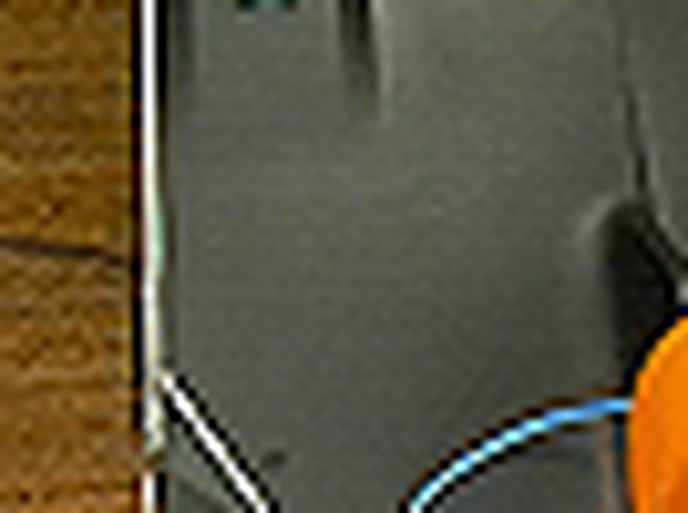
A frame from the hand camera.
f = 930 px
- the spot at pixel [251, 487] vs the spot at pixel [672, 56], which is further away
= spot at pixel [672, 56]
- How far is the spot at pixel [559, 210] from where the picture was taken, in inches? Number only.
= 17.0
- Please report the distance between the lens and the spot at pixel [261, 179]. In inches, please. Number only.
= 17.1
